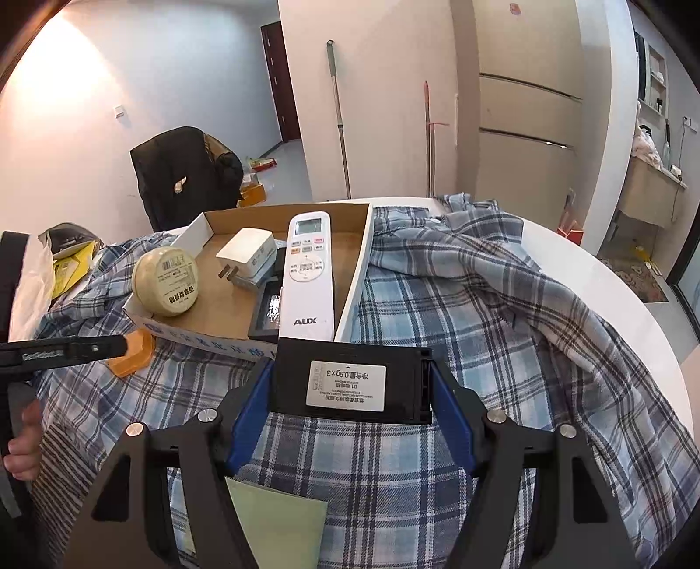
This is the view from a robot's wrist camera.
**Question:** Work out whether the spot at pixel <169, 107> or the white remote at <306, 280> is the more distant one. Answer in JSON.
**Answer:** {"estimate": "spot at pixel <169, 107>"}

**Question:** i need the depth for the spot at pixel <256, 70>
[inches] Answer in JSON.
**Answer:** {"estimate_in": 105.7}

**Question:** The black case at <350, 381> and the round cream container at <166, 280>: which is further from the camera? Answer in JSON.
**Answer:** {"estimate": "round cream container"}

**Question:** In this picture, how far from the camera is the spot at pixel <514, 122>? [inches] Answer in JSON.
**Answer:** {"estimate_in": 31.0}

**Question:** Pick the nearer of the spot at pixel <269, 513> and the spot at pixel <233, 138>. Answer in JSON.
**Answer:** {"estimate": "spot at pixel <269, 513>"}

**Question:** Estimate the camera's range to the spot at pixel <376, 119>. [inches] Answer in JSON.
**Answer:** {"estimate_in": 51.1}

